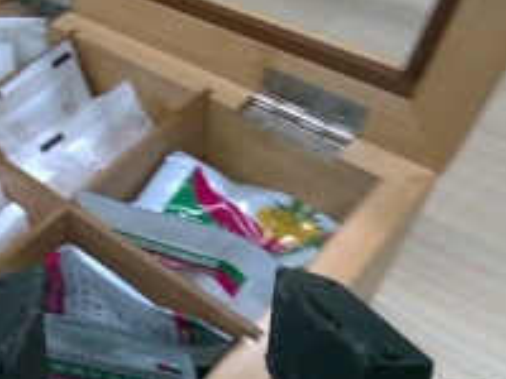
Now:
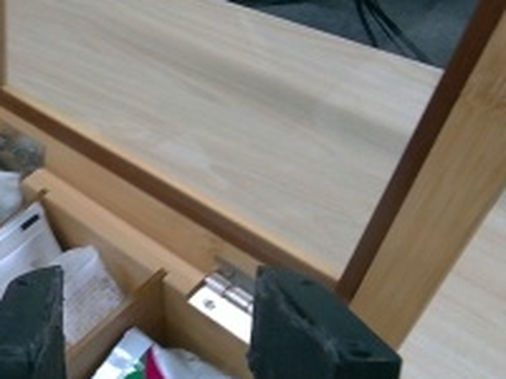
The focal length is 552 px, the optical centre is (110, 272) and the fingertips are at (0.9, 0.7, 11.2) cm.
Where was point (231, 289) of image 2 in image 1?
[281, 102]
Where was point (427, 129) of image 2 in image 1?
out of view
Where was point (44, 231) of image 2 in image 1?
[74, 73]
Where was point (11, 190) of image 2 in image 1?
[37, 37]
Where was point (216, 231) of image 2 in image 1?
[266, 39]
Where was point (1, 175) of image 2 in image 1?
[27, 20]
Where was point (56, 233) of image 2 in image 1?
[87, 77]
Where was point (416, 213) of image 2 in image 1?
out of view
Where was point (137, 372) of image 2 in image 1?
[187, 190]
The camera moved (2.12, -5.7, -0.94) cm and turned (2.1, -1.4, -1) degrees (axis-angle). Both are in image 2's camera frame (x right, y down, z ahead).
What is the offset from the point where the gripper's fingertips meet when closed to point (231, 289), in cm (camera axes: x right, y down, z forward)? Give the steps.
Match in image 1: (281, 102)
Lens distortion: small
Corrected for the turn = (281, 102) rotated by (-2.1, 1.4, 1) degrees = (297, 126)
Disparity in y = 126 - 289 = -163 px
Pixels from centre = 126 - 272 = -146 px
Depth = (focal length × move down - pixels from centre × move ahead) / disparity = (552 × (-5.7) - (-146) × (-0.94)) / (-163) = (-3146.4 - 137.24) / (-163) = -3283.64 / (-163) = 20.1 cm
Right of the camera = (x - centre x) × depth / focal length = (231 - 110) × 20.1 / 552 = 4.4 cm
Down from the camera = (y - centre y) × depth / focal length = (289 - 272) × 20.1 / 552 = 0.6 cm
Offset = (right, down, depth) - fingertips = (4.4, 0.6, 20.1) - (0.9, 0.7, 11.2) = (3.5, -0.1, 8.9) cm
Would closing now pinch that exact spot? no
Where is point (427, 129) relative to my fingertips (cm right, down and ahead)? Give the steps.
Match in image 1: out of view, so can't triangulate
Estimated depth ≈ 13.5 cm
Right of the camera = (x - centre x) × depth / focal length = (427 - 110) × 13.5 / 552 = 7.8 cm
Down from the camera = (y - centre y) × depth / focal length = (129 - 272) × 13.5 / 552 = -3.5 cm
Offset = (right, down, depth) - fingertips = (7.8, -3.5, 13.5) - (0.9, 0.7, 11.2) = (6.9, -4.2, 2.3) cm
Would closing now pinch that exact spot? no
